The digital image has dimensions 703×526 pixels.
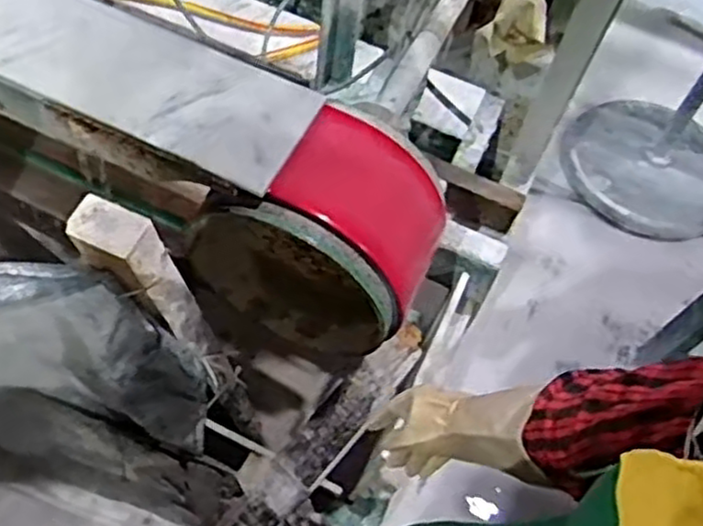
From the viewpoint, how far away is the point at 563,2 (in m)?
1.21

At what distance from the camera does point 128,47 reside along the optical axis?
780 millimetres

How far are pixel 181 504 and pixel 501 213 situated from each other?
714mm

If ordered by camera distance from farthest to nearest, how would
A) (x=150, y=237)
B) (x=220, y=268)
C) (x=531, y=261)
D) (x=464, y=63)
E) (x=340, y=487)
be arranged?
(x=531, y=261), (x=464, y=63), (x=340, y=487), (x=220, y=268), (x=150, y=237)

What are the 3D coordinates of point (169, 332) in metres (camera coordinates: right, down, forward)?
(-0.215, 0.081, 0.846)

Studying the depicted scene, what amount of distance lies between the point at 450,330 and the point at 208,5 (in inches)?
45.77

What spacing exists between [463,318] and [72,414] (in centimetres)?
63.0

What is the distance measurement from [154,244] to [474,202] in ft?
1.96

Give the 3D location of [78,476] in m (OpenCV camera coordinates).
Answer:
(-0.487, 0.380, 1.273)

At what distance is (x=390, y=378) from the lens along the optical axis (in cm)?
103.8

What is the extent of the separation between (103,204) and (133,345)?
0.23m

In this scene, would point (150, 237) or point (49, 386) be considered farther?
point (49, 386)

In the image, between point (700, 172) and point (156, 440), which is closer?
point (156, 440)

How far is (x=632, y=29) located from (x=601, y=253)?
64.2cm

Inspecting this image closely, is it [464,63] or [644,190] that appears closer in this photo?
[464,63]

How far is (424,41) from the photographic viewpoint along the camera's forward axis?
1.01 m

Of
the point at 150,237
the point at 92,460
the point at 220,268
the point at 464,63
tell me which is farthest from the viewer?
the point at 464,63

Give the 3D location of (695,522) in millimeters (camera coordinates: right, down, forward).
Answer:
(116, 88, 251)

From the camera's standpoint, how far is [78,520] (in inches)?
48.29

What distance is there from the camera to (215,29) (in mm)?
1812

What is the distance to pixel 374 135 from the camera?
0.79 meters

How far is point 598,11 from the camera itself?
98.1 cm

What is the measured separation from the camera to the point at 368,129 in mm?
790
